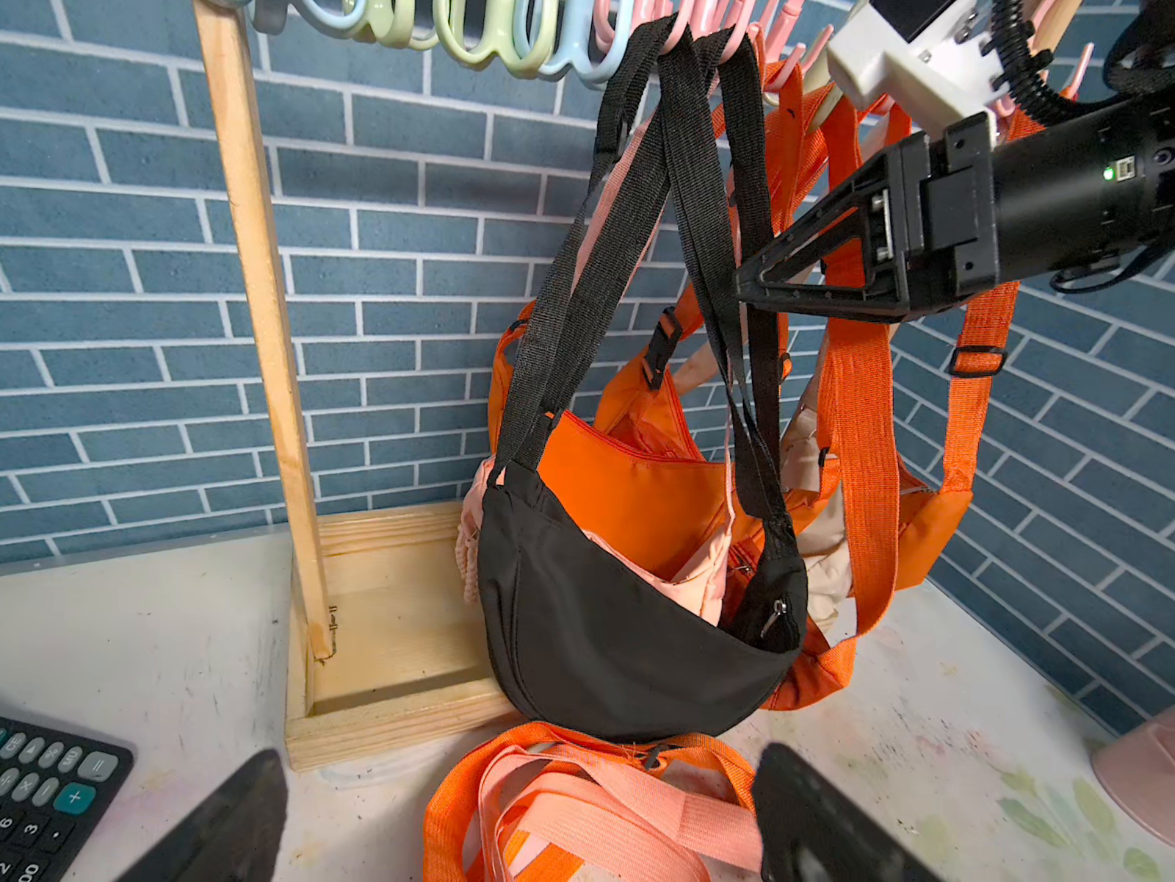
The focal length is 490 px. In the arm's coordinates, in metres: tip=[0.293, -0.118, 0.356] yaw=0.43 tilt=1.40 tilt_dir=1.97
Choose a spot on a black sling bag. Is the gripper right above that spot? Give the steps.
Black sling bag: pixel (593, 633)
Going straight down, the gripper lands: below the image
Offset right in the image ≈ 0.091 m
Offset up in the image ≈ 0.188 m
Image right, in the arm's axes = (cos(yaw), sin(yaw)) = (cos(0.43), sin(0.43)) = (0.909, 0.417)
Image up, in the arm's axes = (-sin(yaw), cos(yaw)) = (-0.417, 0.909)
Move = offset right × image right + offset up × image up = 0.091 × (0.909, 0.417) + 0.188 × (-0.417, 0.909) = (0.004, 0.209) m
Goal = tip + move = (0.293, -0.118) + (0.004, 0.209) = (0.297, 0.091) m
Length of the move = √(0.004² + 0.209²) = 0.209 m
Lined up (within 0.02 m)? 0.209 ≥ 0.02, so no
